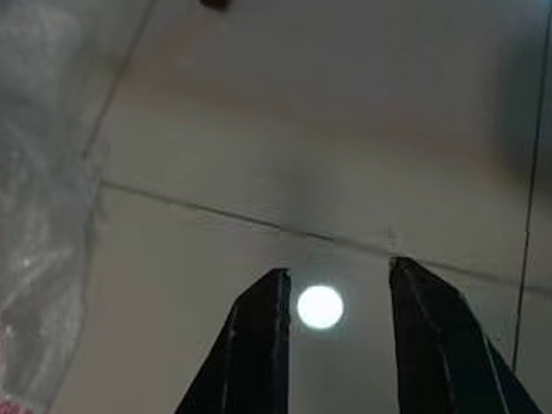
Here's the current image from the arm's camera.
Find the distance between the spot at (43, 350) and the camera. Looks like 68.6 centimeters.
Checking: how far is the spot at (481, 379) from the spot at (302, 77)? About 83.0 centimeters apart.
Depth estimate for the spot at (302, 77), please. Estimated at 88.8 centimeters.
